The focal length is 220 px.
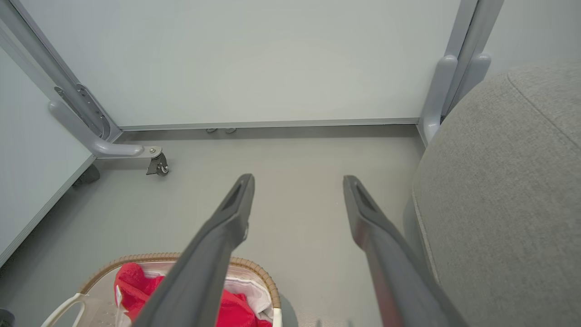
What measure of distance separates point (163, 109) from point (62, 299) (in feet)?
1.684

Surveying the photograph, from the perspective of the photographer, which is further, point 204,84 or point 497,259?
point 204,84

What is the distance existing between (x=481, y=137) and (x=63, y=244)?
2.870ft

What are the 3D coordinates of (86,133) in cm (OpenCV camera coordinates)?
(-56.5, -8.1, 60.3)

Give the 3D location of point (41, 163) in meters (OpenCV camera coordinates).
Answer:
(-0.605, 0.002, 0.518)

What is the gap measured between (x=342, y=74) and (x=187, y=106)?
44.1cm

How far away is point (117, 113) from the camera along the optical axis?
70.0cm

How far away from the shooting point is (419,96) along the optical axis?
53.7 centimetres

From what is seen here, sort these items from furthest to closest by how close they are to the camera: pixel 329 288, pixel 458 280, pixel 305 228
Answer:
pixel 305 228 > pixel 329 288 > pixel 458 280

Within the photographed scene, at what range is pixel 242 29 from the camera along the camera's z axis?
478 millimetres

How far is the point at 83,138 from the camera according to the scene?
602 mm

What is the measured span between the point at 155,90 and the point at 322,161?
0.509 metres

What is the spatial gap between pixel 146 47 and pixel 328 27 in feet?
1.428

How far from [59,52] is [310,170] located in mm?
744

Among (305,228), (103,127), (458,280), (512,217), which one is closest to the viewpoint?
(512,217)

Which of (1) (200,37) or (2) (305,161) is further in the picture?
(2) (305,161)

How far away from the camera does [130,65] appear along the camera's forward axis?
0.570m

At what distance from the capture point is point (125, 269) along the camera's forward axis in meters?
0.316

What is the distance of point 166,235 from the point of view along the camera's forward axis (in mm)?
525

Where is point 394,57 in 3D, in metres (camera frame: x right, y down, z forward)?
(0.229, -0.229, 0.480)

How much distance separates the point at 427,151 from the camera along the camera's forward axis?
35.1 centimetres

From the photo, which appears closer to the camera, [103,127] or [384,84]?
[384,84]

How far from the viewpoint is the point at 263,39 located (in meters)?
0.488
